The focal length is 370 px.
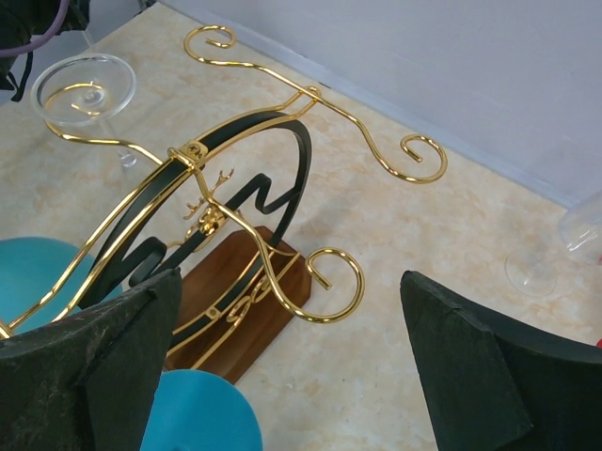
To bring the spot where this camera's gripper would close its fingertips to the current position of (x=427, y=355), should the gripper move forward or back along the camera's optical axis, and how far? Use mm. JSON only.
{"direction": "back", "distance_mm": 26}

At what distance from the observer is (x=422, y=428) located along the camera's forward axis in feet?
1.34

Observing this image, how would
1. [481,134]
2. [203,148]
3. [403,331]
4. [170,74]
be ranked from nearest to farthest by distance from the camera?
[203,148]
[403,331]
[481,134]
[170,74]

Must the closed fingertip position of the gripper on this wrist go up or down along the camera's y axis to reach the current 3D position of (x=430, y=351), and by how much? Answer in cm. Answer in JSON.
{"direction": "down", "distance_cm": 2.1}

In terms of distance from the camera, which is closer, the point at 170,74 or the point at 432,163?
the point at 432,163

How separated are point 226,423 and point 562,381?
146 mm

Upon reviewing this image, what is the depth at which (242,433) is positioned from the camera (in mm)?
166

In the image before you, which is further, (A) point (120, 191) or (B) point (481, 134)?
(B) point (481, 134)

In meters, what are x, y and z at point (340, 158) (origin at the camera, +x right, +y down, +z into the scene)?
(0.063, -0.111, 0.580)

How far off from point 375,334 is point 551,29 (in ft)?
1.36

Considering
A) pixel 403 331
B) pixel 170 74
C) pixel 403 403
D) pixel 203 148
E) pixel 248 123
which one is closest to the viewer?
pixel 203 148

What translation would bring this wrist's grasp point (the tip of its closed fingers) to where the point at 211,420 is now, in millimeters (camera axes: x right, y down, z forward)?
(-37, 68, 18)

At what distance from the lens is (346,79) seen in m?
0.65

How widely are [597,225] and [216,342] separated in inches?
16.98

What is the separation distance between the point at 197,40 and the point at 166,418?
0.71m

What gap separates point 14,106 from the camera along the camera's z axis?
611 millimetres

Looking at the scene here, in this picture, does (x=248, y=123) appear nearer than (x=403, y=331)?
Yes

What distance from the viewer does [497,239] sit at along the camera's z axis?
523mm

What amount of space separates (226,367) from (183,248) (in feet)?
0.66

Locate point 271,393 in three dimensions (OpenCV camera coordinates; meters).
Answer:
(-0.034, 0.189, 0.422)

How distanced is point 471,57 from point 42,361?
22.75 inches

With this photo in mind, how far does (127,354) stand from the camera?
104mm

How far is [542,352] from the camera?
72 mm

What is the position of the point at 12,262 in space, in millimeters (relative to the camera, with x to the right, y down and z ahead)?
(-203, 24, 256)

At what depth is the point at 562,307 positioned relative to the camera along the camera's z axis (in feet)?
1.57

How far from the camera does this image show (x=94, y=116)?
255 millimetres

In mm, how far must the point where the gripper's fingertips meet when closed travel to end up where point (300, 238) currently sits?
365
